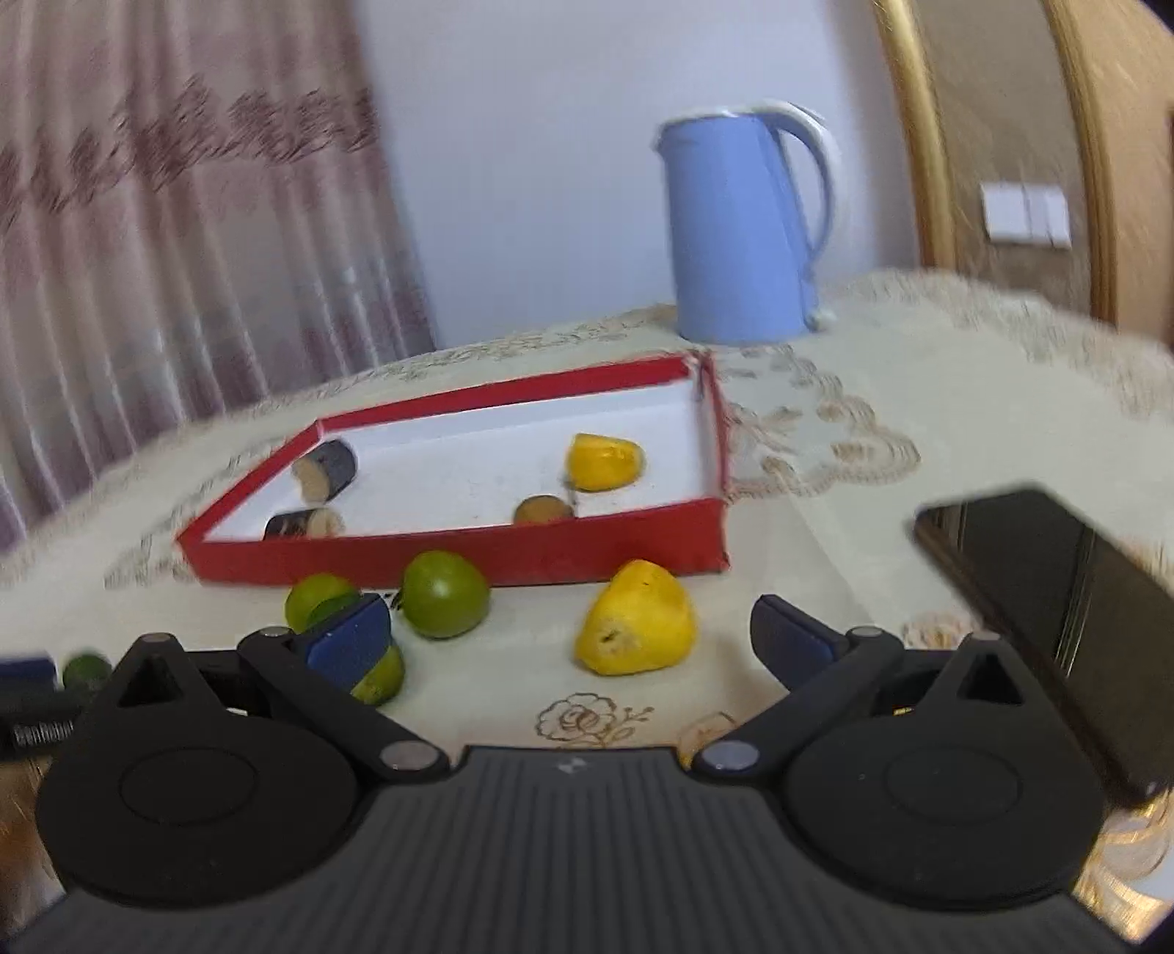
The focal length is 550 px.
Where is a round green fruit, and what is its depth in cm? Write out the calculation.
Position in the image: (446, 591)
Endpoints: (401, 586), (489, 605)
Size in pixels = sqrt((489 - 401)**2 + (605 - 586)**2) = 90 px
Real size ~ 3.4 cm
Distance = focal length * real size / size in pixels = 550 * 3.4 / 90 = 20.8 cm
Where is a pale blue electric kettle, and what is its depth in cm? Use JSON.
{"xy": [743, 249], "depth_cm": 45.8}
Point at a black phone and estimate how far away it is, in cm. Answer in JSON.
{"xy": [1025, 531], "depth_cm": 16.1}
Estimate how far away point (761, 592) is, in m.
0.191
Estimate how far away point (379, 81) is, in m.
1.147
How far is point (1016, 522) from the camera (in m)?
0.168
